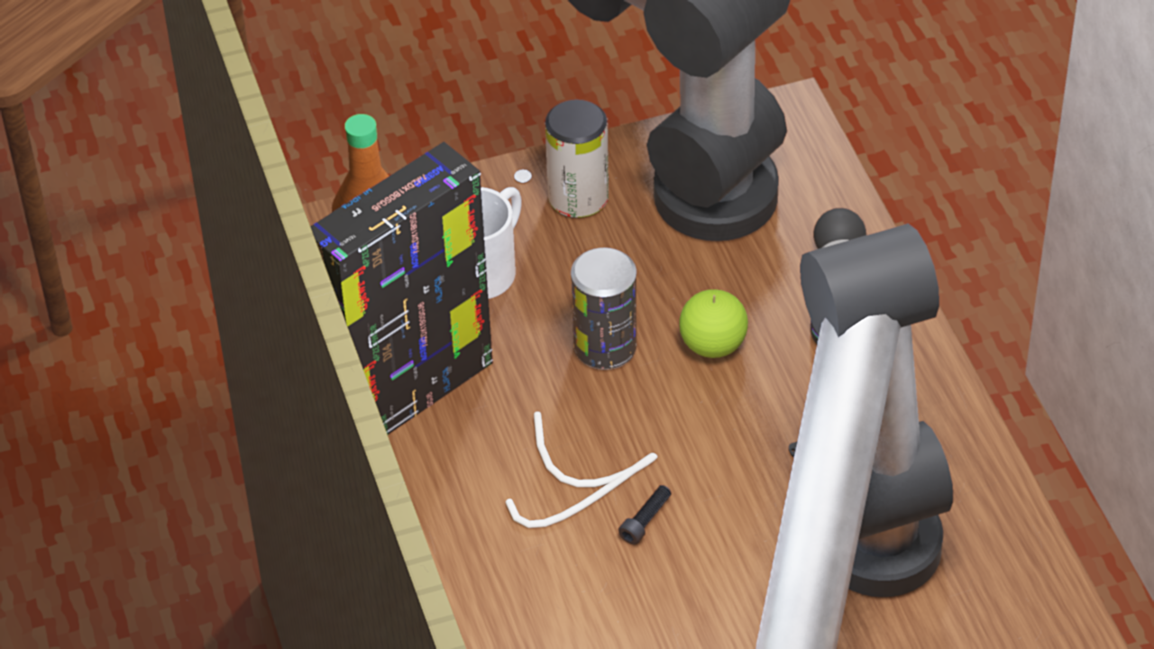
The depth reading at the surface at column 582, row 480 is 2.99m.
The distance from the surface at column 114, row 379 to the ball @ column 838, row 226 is 1.22m.
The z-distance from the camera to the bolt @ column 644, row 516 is 2.95m.
